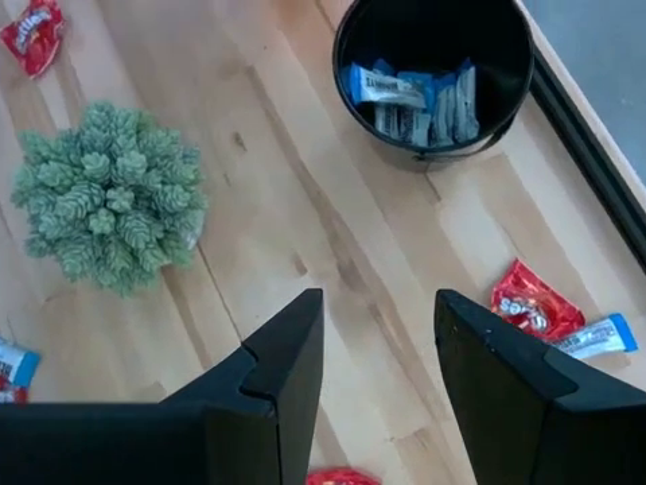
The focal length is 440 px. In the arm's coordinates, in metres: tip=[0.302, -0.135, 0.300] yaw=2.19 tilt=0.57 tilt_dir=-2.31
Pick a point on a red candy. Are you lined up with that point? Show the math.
Red candy: pixel (529, 303)
Where the gripper would land: (404, 324)
Gap right in the picture ≈ 0.109 m
Gap up in the picture ≈ 0.017 m
Picture right, in the arm's axes = (cos(yaw), sin(yaw)) = (cos(2.19), sin(2.19)) = (-0.580, 0.814)
Picture up, in the arm's axes = (-sin(yaw), cos(yaw)) = (-0.814, -0.580)
Move = gap right × picture right + gap up × picture up = 0.109 × (-0.580, 0.814) + 0.017 × (-0.814, -0.580) = (-0.077, 0.079) m
New position = tip + move = (0.302, -0.135) + (-0.077, 0.079) = (0.225, -0.056) m
Distance to move = √((-0.077)² + 0.079²) = 0.110 m
Lined up (within 0.02 m)? 0.110 ≥ 0.02, so no
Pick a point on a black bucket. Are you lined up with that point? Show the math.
Black bucket: pixel (424, 34)
Where the gripper would land: (404, 324)
Gap right in the picture ≈ 0.025 m
Gap up in the picture ≈ 0.255 m
Picture right, in the arm's axes = (cos(yaw), sin(yaw)) = (cos(2.19), sin(2.19)) = (-0.580, 0.814)
Picture up, in the arm's axes = (-sin(yaw), cos(yaw)) = (-0.814, -0.580)
Move = gap right × picture right + gap up × picture up = 0.025 × (-0.580, 0.814) + 0.255 × (-0.814, -0.580) = (-0.222, -0.128) m
New position = tip + move = (0.302, -0.135) + (-0.222, -0.128) = (0.080, -0.263) m
Distance to move = √((-0.222)² + (-0.128)²) = 0.256 m
Lined up (within 0.02 m)? 0.256 ≥ 0.02, so no
